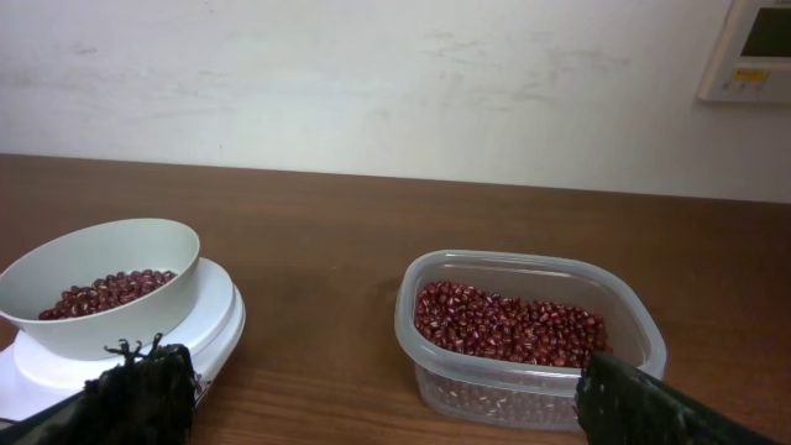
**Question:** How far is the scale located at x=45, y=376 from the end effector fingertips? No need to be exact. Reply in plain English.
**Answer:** Straight-line range from the fingertips to the scale located at x=45, y=376: 28 cm.

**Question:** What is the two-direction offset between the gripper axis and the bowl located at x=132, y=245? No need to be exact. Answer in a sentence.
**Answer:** The sideways and vertical offset from the gripper's axis to the bowl located at x=132, y=245 is 21 cm to the left and 8 cm down.

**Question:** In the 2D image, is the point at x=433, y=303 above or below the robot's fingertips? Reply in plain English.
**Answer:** In the 2D image, the point at x=433, y=303 is above the robot's fingertips.

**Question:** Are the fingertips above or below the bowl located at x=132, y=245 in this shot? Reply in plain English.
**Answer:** The fingertips appear below the bowl located at x=132, y=245 in the shot.

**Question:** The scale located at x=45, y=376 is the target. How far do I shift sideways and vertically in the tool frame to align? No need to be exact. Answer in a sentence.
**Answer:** The in-plane displacement from the gripper axis to the scale located at x=45, y=376 amounts to 22 cm to the left and 12 cm down.

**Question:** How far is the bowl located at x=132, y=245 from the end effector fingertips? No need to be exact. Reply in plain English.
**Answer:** Straight-line range from the fingertips to the bowl located at x=132, y=245: 31 cm.

